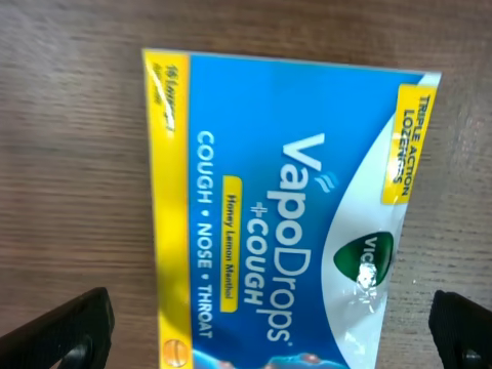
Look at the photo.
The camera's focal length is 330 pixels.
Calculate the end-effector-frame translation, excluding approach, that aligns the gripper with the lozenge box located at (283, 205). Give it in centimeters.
0.1 centimeters right, then 2.4 centimeters up

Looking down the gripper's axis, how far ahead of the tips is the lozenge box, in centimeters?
about 1.5 centimeters

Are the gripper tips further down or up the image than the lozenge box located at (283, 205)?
down

